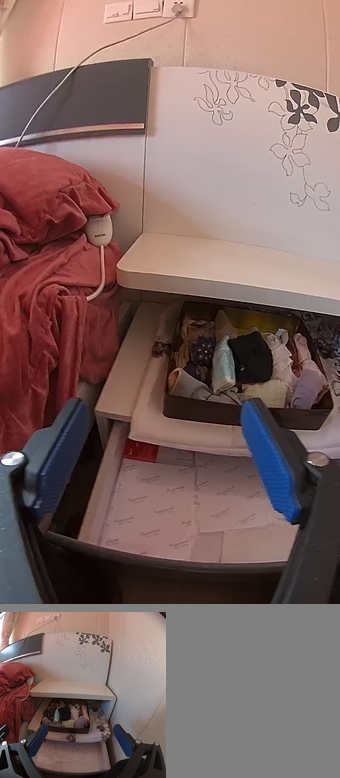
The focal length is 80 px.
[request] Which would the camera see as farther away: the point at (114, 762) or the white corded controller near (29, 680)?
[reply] white corded controller near (29, 680)
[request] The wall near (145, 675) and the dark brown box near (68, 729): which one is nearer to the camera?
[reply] wall
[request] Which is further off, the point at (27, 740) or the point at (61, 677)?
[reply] point at (61, 677)
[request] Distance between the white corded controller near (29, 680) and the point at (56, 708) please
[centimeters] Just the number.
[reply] 32.0
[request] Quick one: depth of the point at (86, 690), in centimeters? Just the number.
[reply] 49.0
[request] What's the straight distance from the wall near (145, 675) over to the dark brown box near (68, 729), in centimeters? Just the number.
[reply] 44.1
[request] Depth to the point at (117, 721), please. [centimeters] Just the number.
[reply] 44.4
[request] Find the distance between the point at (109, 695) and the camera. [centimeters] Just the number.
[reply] 45.5
